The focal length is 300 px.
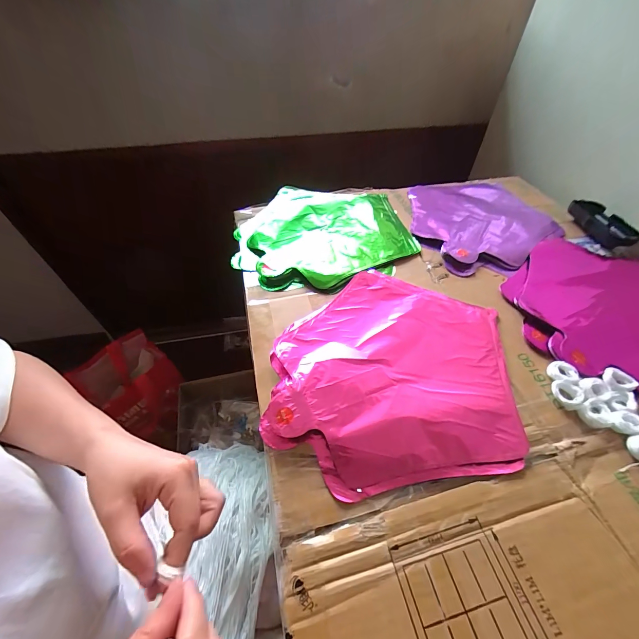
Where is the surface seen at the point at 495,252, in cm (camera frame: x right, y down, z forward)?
(25.6, -9.7, 43.6)

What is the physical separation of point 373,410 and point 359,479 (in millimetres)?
59

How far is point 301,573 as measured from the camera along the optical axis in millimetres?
215

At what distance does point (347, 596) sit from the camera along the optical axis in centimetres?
20.7

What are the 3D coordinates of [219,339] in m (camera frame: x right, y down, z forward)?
(-0.435, 0.086, 1.303)

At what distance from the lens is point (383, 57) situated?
2.523 ft

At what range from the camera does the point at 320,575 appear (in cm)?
21.4

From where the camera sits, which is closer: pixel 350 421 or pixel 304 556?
pixel 304 556

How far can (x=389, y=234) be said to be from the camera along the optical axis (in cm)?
46.0

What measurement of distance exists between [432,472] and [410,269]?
0.854 ft

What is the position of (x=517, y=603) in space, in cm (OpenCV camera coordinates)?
(13.3, 19.1, 20.2)

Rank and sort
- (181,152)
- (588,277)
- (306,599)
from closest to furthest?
(306,599) → (588,277) → (181,152)

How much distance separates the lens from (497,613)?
19.9 cm

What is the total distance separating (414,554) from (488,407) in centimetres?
14.1

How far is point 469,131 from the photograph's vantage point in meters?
0.917

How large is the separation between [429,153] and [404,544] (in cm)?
107.9

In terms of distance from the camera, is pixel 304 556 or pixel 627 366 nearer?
pixel 304 556

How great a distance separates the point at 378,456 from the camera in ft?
0.833

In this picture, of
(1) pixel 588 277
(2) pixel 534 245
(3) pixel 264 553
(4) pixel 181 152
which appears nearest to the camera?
(3) pixel 264 553

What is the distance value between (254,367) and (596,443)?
32.6cm

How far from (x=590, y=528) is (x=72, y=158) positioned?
113.4 cm

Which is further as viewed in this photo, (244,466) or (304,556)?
(244,466)

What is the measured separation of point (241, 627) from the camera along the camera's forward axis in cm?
32.7
